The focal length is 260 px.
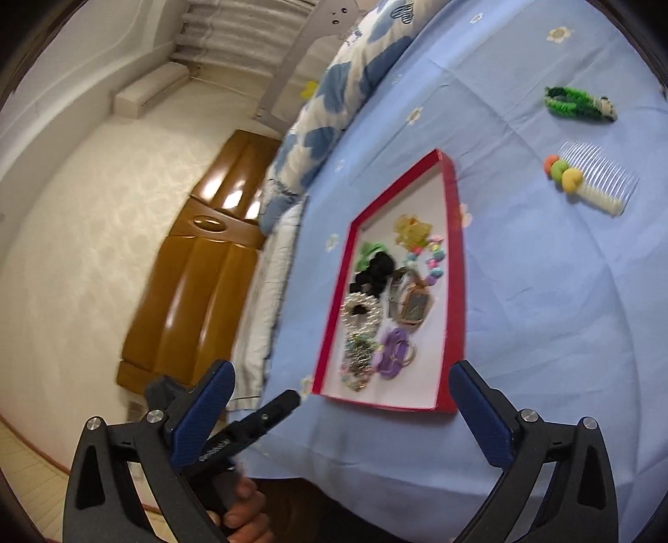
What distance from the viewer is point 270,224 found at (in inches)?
43.13

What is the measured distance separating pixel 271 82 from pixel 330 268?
5.233 feet

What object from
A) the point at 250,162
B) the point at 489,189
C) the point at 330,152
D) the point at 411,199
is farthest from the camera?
the point at 250,162

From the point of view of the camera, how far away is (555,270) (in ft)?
0.418

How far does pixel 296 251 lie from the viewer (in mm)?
818

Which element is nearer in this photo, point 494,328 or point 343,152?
point 494,328

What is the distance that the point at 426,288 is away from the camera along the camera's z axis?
22.5cm

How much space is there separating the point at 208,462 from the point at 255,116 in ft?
6.531

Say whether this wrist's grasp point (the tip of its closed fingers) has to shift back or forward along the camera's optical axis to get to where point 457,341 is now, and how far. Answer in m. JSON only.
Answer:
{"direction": "forward", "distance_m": 0.044}

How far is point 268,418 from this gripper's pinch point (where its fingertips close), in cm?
11.3

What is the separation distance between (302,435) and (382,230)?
33.9 centimetres

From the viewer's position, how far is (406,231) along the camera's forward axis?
27.3 cm

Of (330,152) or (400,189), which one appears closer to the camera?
(400,189)

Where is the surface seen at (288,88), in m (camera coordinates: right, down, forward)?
(-0.342, -1.319, 1.307)

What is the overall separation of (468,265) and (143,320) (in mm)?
1199

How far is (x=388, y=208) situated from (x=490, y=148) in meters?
0.185

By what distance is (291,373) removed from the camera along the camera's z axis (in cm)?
48.5

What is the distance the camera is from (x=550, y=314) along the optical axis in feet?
0.402

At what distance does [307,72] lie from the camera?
3.935 feet

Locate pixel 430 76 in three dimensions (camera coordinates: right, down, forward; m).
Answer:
(0.189, -0.440, 0.377)

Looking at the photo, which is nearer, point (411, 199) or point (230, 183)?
point (411, 199)

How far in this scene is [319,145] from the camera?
853mm

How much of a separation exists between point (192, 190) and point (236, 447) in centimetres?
147.6

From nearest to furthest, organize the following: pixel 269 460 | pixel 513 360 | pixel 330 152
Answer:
pixel 513 360 → pixel 269 460 → pixel 330 152

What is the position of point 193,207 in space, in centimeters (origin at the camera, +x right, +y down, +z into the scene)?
(-79.2, -43.2, 118.3)

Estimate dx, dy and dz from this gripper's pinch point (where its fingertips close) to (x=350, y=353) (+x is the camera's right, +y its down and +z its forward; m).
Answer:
(0.012, 0.044, 0.178)

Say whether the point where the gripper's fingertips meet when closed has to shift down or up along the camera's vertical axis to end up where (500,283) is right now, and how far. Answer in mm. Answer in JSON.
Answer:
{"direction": "up", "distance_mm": 39}
